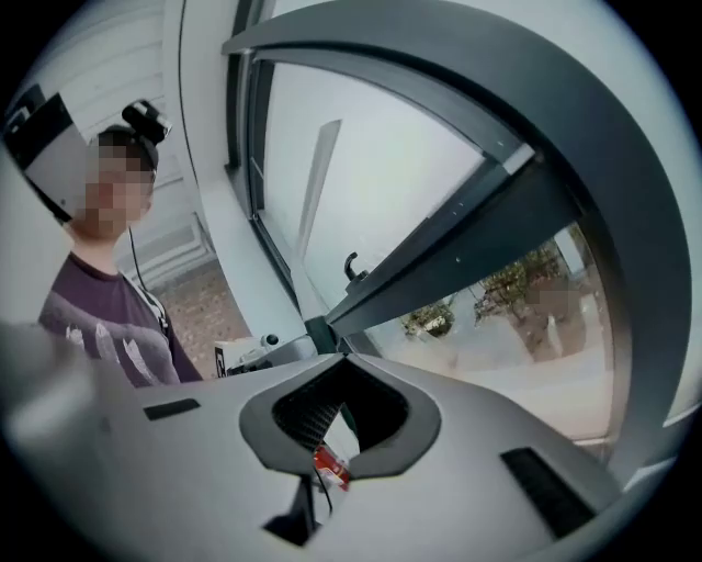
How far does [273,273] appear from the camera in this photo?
0.863 meters

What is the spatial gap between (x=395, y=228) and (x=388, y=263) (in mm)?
94

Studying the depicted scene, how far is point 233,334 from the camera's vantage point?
153.5 cm

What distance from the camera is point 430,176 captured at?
22.8 centimetres

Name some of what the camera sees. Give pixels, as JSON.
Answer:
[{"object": "glass", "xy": [406, 177]}, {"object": "blade", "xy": [319, 181]}]

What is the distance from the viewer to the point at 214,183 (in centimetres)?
95.6

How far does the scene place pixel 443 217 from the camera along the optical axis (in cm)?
17.5

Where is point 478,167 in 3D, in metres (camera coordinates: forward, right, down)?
(0.128, 0.136, -0.116)

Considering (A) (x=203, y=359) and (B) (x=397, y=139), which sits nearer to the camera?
(B) (x=397, y=139)

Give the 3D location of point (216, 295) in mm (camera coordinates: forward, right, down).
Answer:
(1623, -1543, 214)

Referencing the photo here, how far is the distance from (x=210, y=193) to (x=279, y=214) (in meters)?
0.714

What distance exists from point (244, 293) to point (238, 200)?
70.5 centimetres

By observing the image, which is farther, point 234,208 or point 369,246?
point 234,208

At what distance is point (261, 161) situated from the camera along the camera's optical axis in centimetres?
64.2

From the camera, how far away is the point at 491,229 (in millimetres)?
142

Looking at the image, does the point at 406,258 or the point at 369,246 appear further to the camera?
the point at 369,246

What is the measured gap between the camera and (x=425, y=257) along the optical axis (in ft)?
0.736

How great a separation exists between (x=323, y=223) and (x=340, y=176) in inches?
6.95
